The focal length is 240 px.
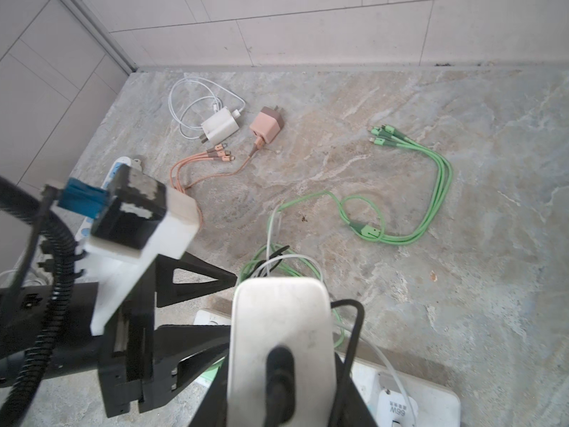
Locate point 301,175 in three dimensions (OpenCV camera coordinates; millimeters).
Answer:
(26, -55, 388)

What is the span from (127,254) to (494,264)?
13.83 inches

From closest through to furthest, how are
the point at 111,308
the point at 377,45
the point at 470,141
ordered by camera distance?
the point at 111,308
the point at 470,141
the point at 377,45

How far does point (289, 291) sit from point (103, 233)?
10.3 centimetres

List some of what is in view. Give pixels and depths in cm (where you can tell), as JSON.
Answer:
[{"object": "white wall adapter", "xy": [219, 127], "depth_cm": 44.8}, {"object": "pink charger", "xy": [267, 127], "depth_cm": 41.4}, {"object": "plug", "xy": [279, 314], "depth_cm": 7.4}, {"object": "black cable", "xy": [279, 372]}]

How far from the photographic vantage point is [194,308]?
35.2cm

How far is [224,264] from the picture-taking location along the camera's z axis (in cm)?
36.5

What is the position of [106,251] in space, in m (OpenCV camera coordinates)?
(-0.090, 0.018, 0.121)

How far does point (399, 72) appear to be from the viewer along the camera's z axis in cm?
40.9

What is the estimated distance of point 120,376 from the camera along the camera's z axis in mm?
133

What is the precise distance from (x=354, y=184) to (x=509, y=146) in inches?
7.67

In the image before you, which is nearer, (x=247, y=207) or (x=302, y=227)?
(x=302, y=227)

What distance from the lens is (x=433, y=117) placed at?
1.181ft

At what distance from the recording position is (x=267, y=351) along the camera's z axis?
2.79 inches

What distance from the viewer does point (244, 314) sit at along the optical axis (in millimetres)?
74

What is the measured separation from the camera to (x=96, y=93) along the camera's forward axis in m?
0.663

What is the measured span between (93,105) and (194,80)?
318mm

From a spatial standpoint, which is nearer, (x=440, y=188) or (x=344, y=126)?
(x=440, y=188)
